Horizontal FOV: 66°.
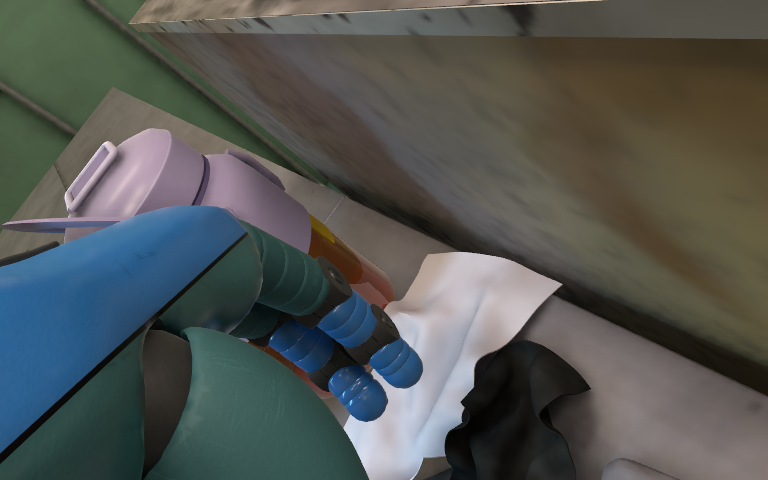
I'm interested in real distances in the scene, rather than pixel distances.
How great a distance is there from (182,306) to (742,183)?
0.419ft

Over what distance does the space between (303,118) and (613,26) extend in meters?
0.306

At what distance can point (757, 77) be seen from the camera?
10.6 centimetres

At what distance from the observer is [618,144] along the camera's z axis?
0.160m

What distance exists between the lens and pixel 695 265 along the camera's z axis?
20.2 centimetres

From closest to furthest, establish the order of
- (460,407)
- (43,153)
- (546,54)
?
(546,54) → (460,407) → (43,153)

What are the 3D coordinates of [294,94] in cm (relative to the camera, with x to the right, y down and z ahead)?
(-5.4, -8.7, 35.2)

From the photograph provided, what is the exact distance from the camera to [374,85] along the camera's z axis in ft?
0.800

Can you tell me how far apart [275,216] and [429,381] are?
0.131 m

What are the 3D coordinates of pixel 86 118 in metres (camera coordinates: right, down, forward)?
(-0.797, -0.326, 1.577)

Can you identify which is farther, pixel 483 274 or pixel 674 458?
pixel 483 274

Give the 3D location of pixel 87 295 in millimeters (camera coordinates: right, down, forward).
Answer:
(-38, 7, 76)

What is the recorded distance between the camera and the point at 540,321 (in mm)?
322

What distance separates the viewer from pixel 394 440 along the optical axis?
0.342 m

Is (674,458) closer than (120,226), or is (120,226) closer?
(120,226)

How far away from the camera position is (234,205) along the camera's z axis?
0.309m

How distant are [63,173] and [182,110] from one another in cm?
43.7

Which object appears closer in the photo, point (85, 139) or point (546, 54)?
point (546, 54)

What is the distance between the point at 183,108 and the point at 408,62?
1.645m

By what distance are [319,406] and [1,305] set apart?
0.151ft

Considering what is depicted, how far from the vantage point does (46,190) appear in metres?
1.386

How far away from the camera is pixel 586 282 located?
0.318 m

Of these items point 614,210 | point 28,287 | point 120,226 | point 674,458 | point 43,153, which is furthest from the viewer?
point 43,153
